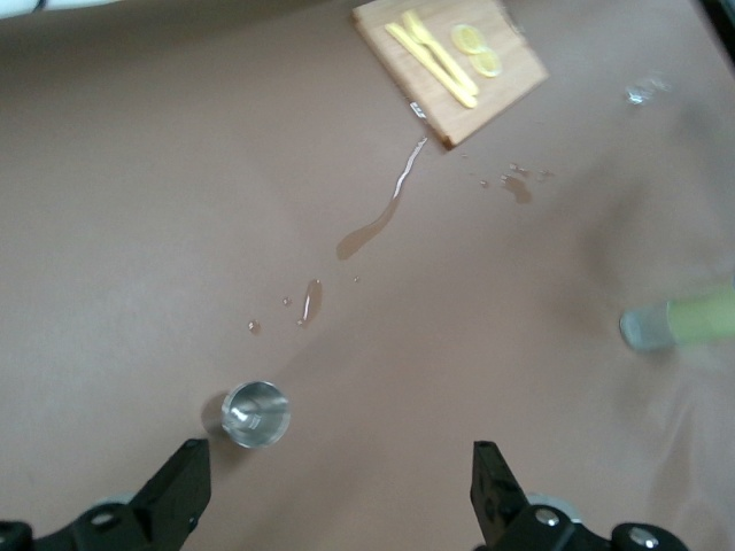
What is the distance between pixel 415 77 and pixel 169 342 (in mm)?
489

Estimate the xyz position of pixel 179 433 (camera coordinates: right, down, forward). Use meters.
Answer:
(-0.174, 0.139, 0.402)

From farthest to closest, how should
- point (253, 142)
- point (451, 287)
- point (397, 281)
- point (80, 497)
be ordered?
point (451, 287) → point (397, 281) → point (253, 142) → point (80, 497)

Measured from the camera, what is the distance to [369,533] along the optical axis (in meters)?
0.464

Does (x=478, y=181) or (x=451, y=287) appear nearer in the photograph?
(x=451, y=287)

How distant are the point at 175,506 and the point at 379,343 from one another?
409 millimetres

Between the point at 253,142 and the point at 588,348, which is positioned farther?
the point at 588,348

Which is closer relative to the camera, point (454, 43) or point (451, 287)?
point (451, 287)

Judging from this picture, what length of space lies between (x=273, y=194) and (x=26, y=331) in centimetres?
26.5

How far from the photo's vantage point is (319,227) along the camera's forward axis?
1.725 ft

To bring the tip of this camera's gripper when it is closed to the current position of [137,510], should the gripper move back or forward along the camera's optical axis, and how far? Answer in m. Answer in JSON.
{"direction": "back", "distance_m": 0.052}

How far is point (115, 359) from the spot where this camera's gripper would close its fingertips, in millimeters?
314

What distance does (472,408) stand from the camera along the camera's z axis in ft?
1.867

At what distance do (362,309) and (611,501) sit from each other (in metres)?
0.481

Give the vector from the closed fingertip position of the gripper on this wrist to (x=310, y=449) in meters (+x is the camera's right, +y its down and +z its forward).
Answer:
(-0.052, 0.111, 0.292)

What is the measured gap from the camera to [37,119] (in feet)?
1.340

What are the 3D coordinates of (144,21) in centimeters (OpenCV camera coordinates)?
(-24.9, -28.4, 48.2)

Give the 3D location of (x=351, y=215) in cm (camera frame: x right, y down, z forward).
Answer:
(-2.4, -8.1, 55.2)

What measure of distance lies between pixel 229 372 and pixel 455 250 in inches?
13.47

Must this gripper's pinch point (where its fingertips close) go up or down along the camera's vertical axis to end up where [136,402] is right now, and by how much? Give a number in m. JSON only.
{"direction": "down", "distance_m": 0.046}

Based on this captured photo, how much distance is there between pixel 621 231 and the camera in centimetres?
84.0

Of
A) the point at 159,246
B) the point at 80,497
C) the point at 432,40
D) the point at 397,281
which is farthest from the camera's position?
the point at 432,40

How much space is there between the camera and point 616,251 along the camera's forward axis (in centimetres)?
81.4

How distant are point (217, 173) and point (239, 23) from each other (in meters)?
0.208

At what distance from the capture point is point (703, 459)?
785 millimetres

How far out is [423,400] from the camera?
1.760 ft

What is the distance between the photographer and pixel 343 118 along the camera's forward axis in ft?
1.910
